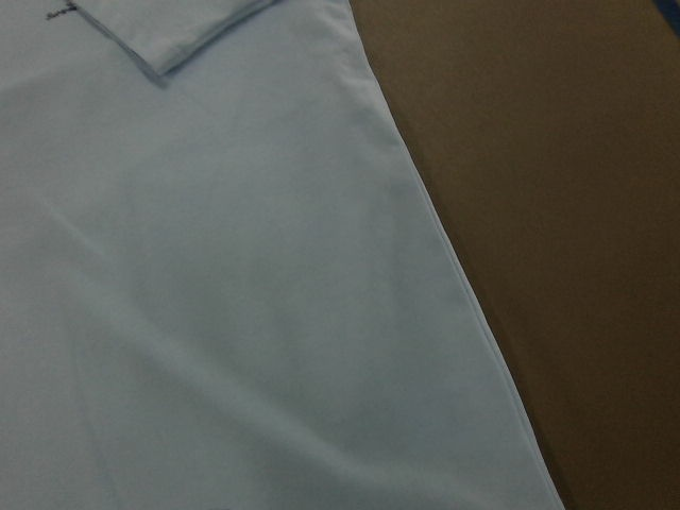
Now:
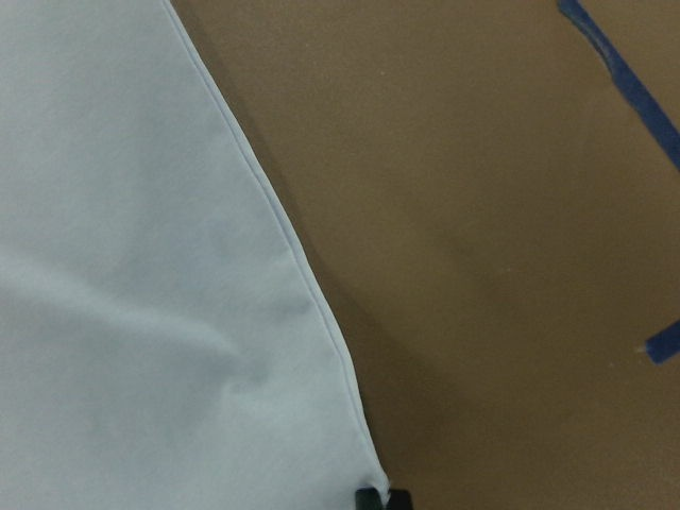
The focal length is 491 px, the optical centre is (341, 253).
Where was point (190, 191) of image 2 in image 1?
[409, 332]
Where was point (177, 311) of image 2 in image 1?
[390, 453]
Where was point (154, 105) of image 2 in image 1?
[378, 242]
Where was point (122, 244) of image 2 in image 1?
[339, 375]
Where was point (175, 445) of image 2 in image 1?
out of view
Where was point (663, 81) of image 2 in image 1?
out of view
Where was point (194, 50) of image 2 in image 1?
[420, 193]
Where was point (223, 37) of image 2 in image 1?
[448, 184]
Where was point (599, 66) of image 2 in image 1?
out of view
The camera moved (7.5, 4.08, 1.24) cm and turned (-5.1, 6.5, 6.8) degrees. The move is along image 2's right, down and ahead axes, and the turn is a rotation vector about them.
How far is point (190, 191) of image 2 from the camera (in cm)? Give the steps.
Match in image 1: (409, 332)
Lens distortion: small
With the camera's turn undone = (409, 332) rotated by (5.1, -6.5, -6.8) degrees = (359, 282)
Shift in x = 359 - 190 = 169 px
Pixels from centre = 359 - 341 = 18 px
Depth = (focal length × move right - pixels from centre × move ahead) / shift = (491 × 7.5 - 18 × 1.24) / 169 = (3682.5 - 22.32) / 169 = 3660.18 / 169 = 21.7 cm
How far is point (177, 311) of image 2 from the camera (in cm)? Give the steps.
Match in image 1: (390, 453)
Lens distortion: small
With the camera's turn undone = (390, 453) rotated by (5.1, -6.5, -6.8) degrees = (353, 399)
Shift in x = 353 - 177 = 176 px
Pixels from centre = 353 - 341 = 12 px
Depth = (focal length × move right - pixels from centre × move ahead) / shift = (491 × 7.5 - 12 × 1.24) / 176 = (3682.5 - 14.88) / 176 = 3667.62 / 176 = 20.8 cm
